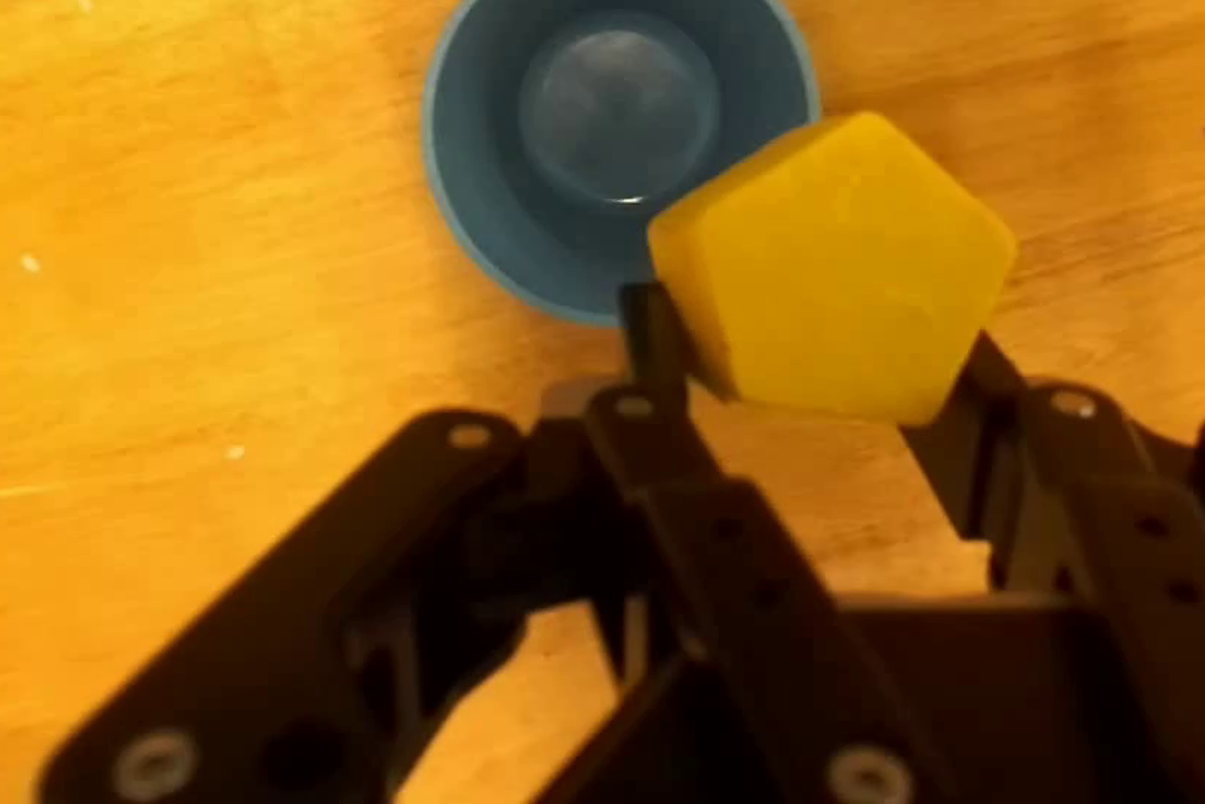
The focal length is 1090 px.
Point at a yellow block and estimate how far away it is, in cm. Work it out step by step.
Pixel: (833, 257)
Endpoints: (727, 393), (932, 161)
Apparent size = √((932 - 727)² + (393 - 161)²) = 310 px
Real size ≈ 3.9 cm
Distance = focal length · real size / apparent size = 1090 · 3.9 / 310 = 13.7 cm
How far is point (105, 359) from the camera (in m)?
0.313
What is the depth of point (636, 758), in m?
0.080
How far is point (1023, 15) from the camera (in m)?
0.290
